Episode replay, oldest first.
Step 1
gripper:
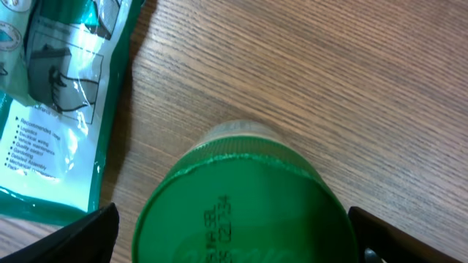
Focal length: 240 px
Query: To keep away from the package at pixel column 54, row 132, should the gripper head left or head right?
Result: Right
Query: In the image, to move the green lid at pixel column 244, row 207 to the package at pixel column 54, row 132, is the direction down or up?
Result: Up
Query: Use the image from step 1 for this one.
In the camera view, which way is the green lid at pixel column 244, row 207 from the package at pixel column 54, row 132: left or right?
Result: Right
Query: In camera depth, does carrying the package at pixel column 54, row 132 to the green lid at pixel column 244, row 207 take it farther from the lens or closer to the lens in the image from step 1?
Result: Closer
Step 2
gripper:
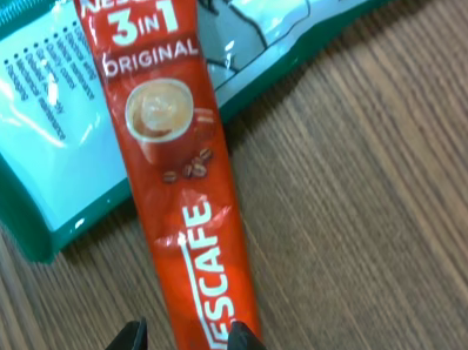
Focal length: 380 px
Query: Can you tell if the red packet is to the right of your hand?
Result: No
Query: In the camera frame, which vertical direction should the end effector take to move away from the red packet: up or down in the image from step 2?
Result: Down
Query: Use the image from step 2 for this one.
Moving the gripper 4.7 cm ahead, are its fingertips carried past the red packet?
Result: Yes
